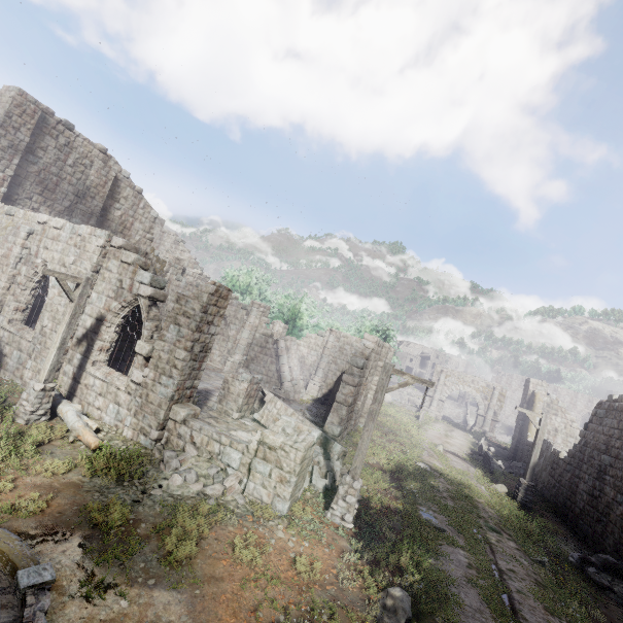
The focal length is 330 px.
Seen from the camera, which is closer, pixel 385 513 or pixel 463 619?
pixel 463 619

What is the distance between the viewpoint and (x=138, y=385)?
1137 cm

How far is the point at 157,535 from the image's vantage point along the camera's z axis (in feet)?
22.4

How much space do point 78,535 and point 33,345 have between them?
399 inches

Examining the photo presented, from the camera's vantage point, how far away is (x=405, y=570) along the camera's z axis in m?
8.49

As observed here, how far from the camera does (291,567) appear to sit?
23.8 ft

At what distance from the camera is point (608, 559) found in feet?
40.2

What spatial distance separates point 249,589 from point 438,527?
7492mm

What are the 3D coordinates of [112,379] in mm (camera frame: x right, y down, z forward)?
(-7193, 2457, 11807)

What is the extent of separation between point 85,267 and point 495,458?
1213 inches

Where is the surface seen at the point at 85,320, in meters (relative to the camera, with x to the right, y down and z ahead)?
(-8.72, 0.36, 12.54)

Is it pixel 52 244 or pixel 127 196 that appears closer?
pixel 52 244

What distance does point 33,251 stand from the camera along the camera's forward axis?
14122 millimetres

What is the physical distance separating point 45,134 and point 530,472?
32114 mm

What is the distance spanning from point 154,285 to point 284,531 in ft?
30.1

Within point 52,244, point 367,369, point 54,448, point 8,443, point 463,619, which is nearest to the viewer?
point 463,619

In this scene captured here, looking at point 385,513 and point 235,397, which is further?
point 235,397

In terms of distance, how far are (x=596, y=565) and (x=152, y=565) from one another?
49.3 ft

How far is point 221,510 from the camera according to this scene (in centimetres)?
800

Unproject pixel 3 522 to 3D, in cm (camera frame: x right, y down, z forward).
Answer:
(-565, 387, 600)

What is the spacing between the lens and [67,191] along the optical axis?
20001 mm

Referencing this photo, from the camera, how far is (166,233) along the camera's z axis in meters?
36.9

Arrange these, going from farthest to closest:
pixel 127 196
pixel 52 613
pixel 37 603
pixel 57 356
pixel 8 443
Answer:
pixel 127 196
pixel 57 356
pixel 8 443
pixel 52 613
pixel 37 603
